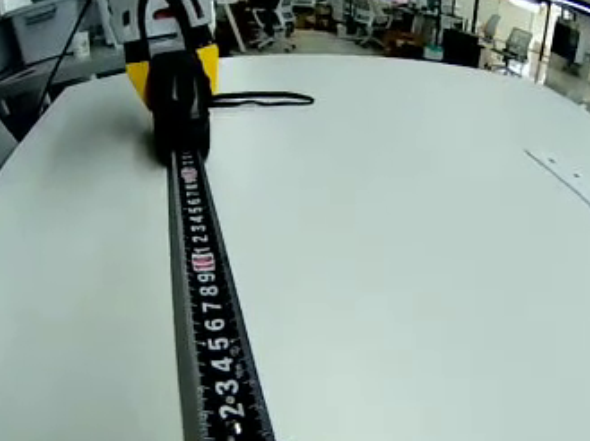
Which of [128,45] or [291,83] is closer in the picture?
[128,45]

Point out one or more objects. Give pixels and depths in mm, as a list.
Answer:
- blade (208, 300): 165 mm

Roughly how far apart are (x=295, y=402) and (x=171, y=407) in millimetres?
50

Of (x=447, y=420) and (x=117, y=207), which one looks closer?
(x=447, y=420)

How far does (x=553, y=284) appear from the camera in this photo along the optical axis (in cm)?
20.5

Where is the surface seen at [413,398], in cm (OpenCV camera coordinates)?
(5.2, 7.2, 14.1)

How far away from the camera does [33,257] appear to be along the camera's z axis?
19.7 centimetres

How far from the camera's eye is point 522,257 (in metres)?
0.22

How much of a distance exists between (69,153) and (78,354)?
0.25 m

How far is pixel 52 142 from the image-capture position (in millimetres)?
348

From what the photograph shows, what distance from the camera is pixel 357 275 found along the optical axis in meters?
0.20

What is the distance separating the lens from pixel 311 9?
211.63 inches

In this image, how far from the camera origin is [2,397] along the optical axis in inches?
4.70

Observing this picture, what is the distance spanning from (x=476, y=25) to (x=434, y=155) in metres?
5.97

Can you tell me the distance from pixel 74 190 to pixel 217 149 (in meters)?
0.12

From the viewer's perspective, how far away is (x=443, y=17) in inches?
172.99

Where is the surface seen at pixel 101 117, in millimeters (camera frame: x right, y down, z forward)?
(-225, -131, 401)

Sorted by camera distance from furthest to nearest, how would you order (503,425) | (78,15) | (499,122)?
(78,15) > (499,122) > (503,425)
